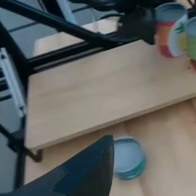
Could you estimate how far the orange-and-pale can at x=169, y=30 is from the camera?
44.0 cm
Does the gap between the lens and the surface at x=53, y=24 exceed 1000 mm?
No
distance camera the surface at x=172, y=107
44.9 cm
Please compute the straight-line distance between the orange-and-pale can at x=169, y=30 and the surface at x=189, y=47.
6.5 cm
